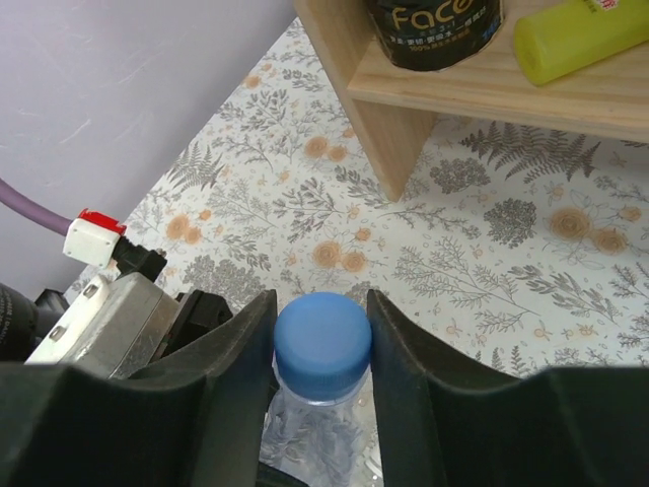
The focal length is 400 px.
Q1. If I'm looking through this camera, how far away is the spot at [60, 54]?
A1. 556 millimeters

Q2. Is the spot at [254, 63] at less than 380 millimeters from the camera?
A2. no

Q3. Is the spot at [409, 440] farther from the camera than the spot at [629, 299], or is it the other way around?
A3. the spot at [629, 299]

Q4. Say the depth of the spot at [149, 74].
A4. 657 millimeters

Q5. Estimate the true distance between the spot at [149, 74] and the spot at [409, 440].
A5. 735 millimeters

